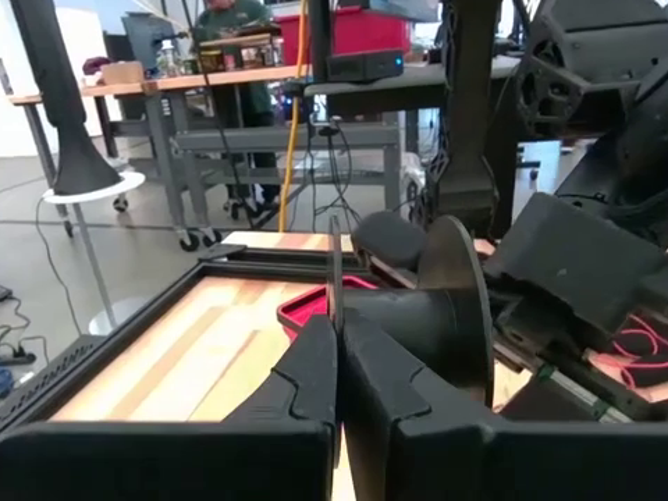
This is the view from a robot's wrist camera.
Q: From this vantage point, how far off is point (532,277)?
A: approximately 16.5 cm
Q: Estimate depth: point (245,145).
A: approximately 236.7 cm
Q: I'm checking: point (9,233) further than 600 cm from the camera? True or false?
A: false
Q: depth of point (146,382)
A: approximately 46.9 cm
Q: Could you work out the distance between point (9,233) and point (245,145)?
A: approximately 216.2 cm
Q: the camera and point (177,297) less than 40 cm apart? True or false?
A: false
